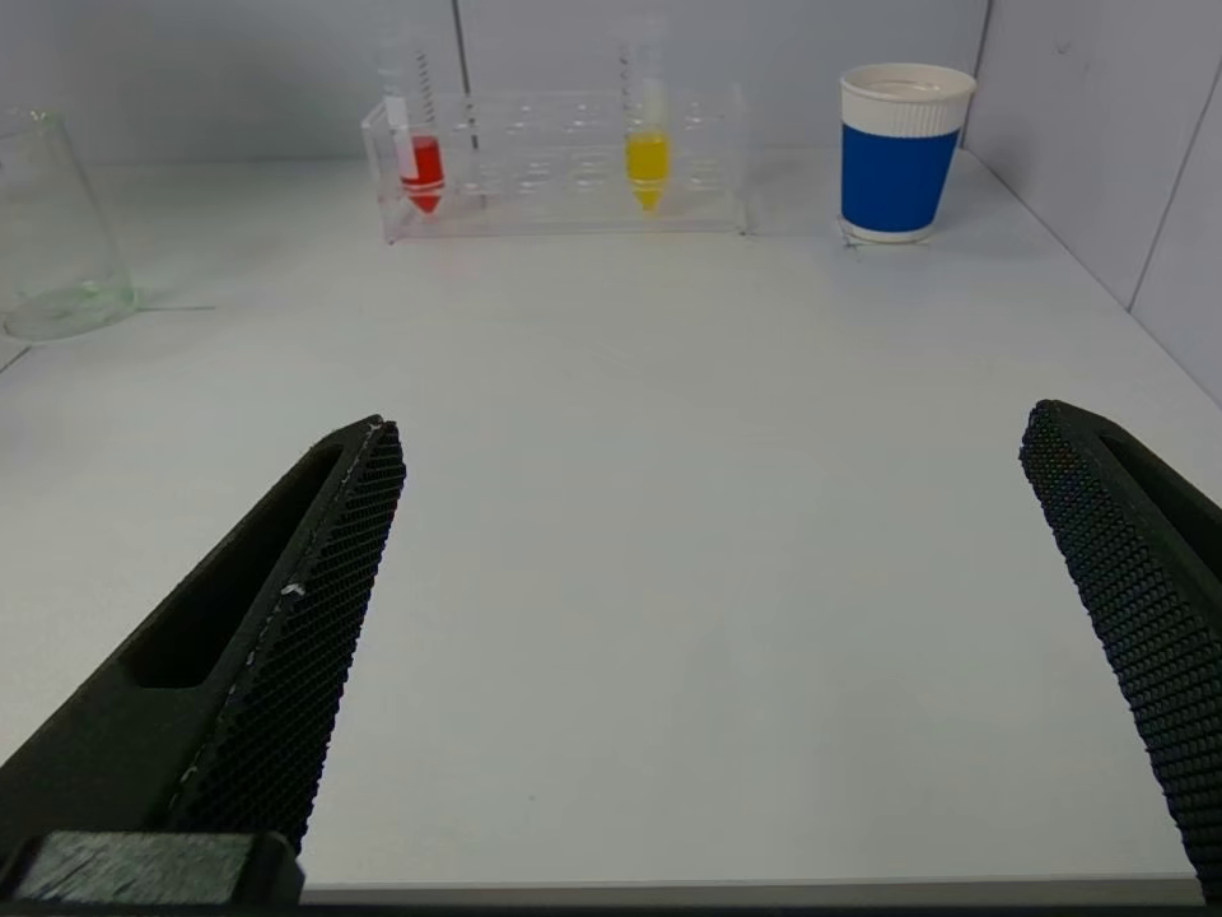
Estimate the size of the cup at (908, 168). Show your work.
Actual span ≈ 10.9 cm
Edge pixels: (908, 64), (908, 241)
Span in the image = 241 − 64 = 177 px
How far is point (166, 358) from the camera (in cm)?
43.1
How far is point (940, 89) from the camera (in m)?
0.502
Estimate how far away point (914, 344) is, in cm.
42.7
